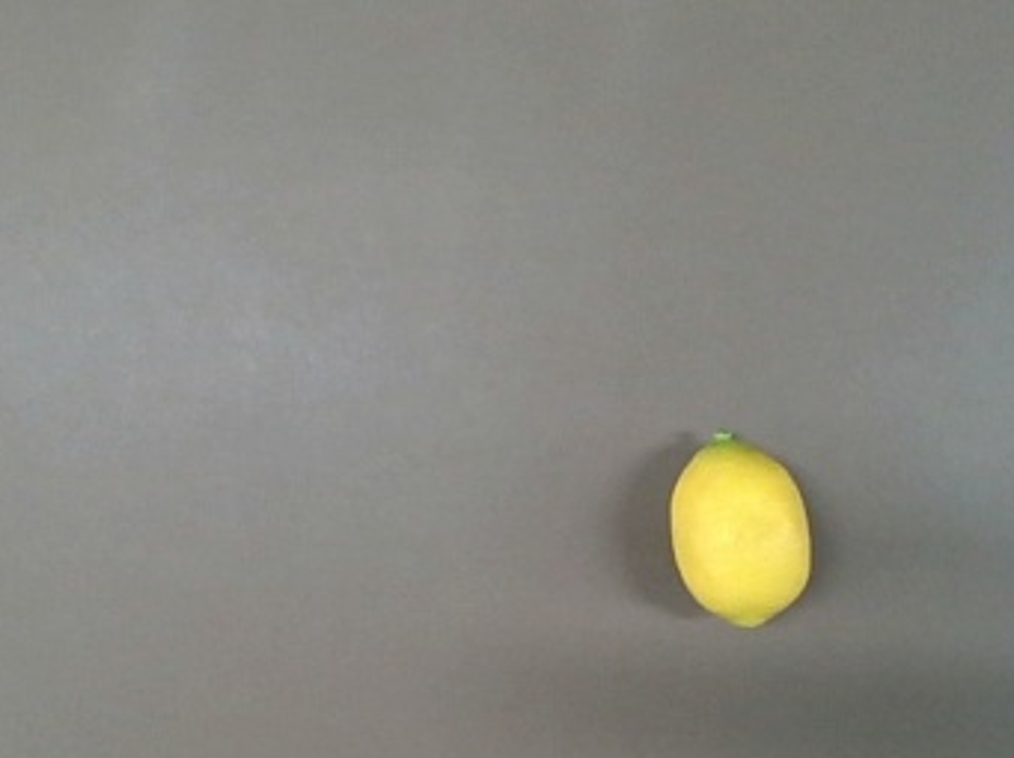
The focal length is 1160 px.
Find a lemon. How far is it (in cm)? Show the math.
Location: (738, 530)
Edge pixels: (741, 441), (741, 625)
Size in pixels = 625 - 441 = 184 px
Actual size ~ 8.7 cm
Distance from the camera = focal length * actual size / size in pixels = 1160 * 8.7 / 184 = 54.8 cm
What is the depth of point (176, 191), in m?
0.618
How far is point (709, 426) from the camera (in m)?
0.587
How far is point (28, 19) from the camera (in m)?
0.625
